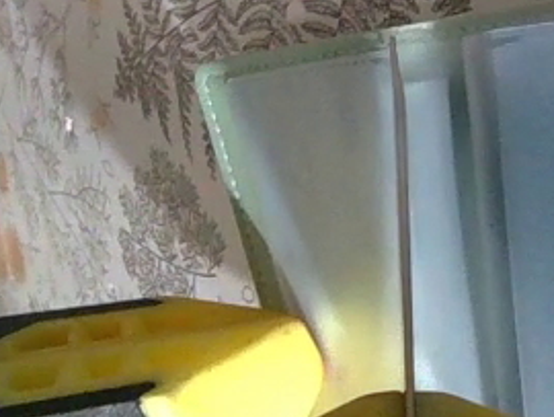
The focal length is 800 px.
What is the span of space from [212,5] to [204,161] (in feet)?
0.135

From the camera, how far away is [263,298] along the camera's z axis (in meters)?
0.182

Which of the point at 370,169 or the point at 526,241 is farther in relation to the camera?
the point at 370,169

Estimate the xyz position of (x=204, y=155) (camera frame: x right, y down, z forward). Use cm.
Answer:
(-1.8, -1.4, 21.1)

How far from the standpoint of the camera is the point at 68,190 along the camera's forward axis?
315mm

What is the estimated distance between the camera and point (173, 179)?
0.231 m

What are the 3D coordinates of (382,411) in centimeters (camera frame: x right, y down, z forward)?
(1.1, 2.1, 8.6)

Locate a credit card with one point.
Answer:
(405,237)

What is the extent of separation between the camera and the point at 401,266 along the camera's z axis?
5.33 inches

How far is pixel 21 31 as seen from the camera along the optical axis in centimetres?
33.0

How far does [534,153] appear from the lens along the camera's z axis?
0.367 feet

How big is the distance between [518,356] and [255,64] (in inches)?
3.07

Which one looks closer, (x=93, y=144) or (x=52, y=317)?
(x=52, y=317)

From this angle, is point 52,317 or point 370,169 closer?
point 370,169

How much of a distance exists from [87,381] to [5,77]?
244 millimetres

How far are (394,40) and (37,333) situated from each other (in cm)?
9.7

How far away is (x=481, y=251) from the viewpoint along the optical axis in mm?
125

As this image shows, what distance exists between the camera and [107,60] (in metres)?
0.257
